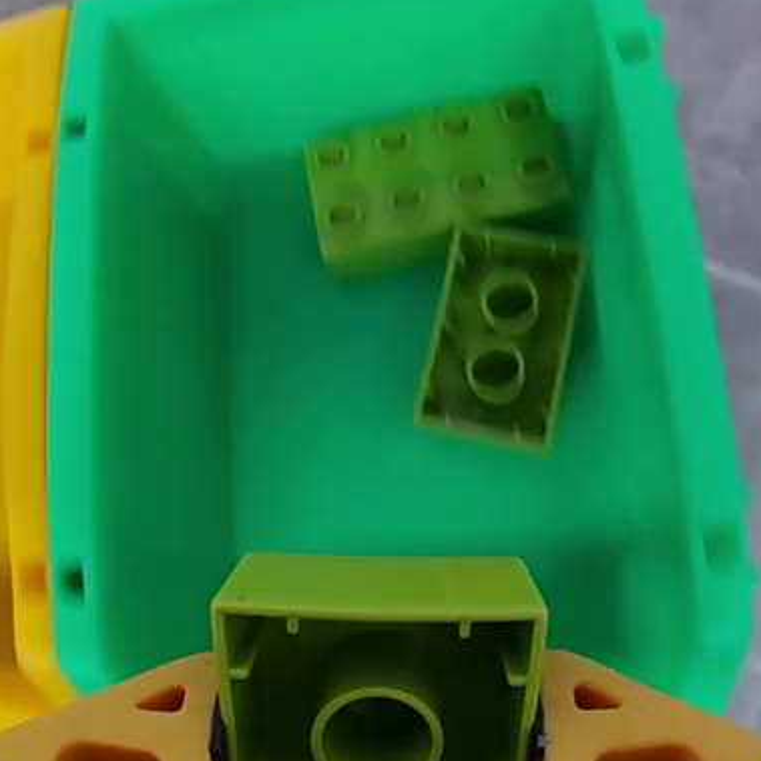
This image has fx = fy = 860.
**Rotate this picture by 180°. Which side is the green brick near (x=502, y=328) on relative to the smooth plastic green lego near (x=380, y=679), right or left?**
left

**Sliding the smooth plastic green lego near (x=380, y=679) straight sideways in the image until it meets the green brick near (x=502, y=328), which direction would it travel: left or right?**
right

